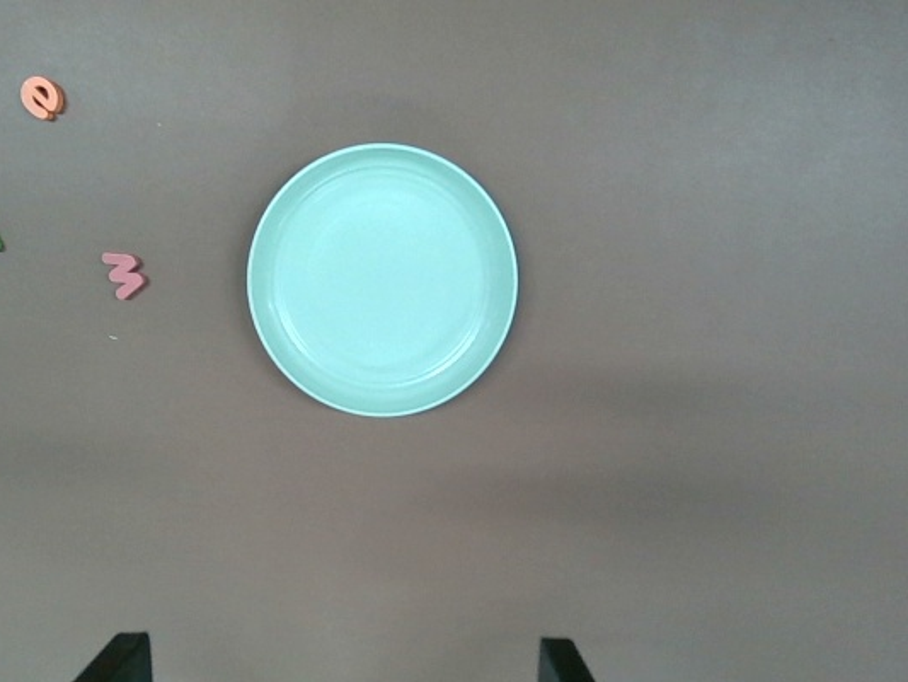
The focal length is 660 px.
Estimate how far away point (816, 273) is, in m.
0.506
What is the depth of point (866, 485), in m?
0.558
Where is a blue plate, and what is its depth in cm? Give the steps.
Location: (384, 277)
Edge pixels: (247, 279), (517, 279)
Apparent span = 517 - 247 = 270 px
Physical span ≈ 19.7 cm
Depth = focal length * physical span / apparent span = 660 * 19.7 / 270 = 48.2 cm
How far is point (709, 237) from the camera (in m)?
0.497
